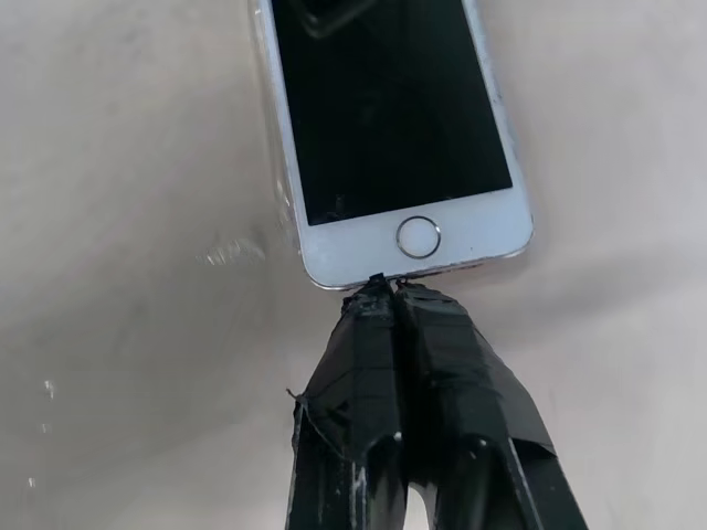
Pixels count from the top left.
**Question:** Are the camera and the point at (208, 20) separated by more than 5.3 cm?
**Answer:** yes

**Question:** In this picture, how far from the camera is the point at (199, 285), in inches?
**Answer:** 4.6 in

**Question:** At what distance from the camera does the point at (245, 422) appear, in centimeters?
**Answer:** 10.9 cm

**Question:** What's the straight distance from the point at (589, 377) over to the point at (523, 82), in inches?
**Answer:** 3.3 in

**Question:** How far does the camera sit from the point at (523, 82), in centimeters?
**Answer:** 12.4 cm

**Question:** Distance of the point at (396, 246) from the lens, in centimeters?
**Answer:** 10.6 cm

